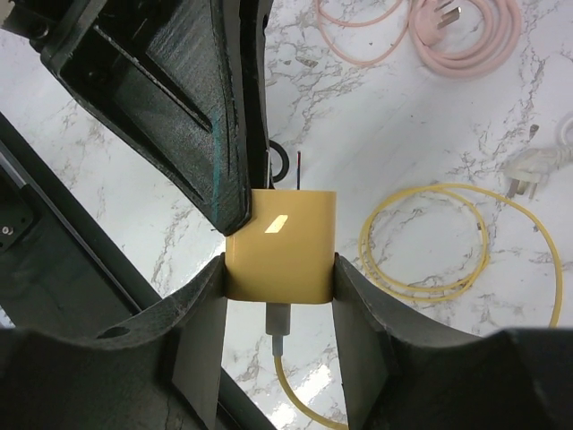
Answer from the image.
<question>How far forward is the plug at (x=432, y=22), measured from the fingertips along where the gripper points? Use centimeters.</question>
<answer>28 centimeters</answer>
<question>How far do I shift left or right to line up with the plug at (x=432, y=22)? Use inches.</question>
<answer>right by 6 inches</answer>
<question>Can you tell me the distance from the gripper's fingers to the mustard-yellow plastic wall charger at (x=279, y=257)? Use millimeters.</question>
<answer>23 millimeters</answer>
